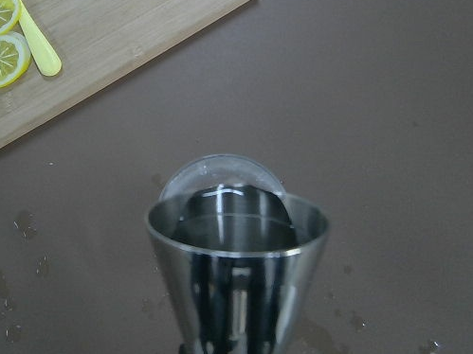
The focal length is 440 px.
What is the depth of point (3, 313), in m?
0.380
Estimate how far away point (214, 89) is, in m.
0.437
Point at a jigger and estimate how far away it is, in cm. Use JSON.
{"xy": [234, 264], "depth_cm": 19.0}
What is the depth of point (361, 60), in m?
0.435
